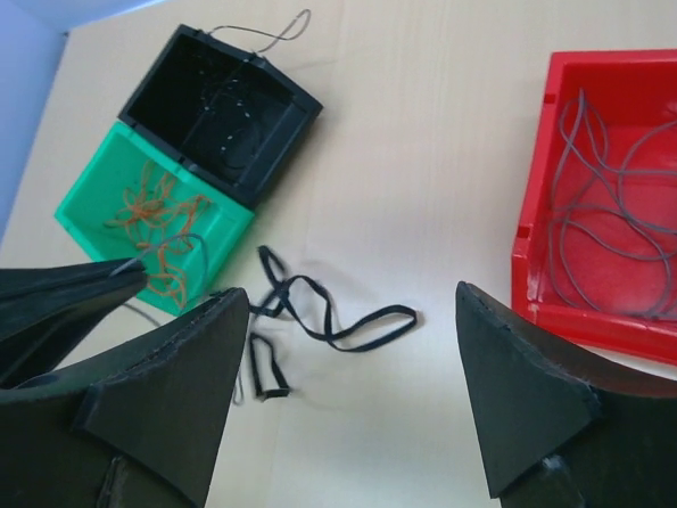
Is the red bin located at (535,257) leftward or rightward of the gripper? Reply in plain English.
To bring the tool in line with the red bin located at (535,257), nudge it right.
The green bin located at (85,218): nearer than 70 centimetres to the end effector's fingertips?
yes
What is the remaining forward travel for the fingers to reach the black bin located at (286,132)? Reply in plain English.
Ignoring sideways offset, the black bin located at (286,132) is ahead of the fingertips along the approach axis by 26.3 centimetres.
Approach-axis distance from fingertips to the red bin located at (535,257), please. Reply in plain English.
The fingertips would come level with the red bin located at (535,257) after a forward move of 9.3 centimetres.
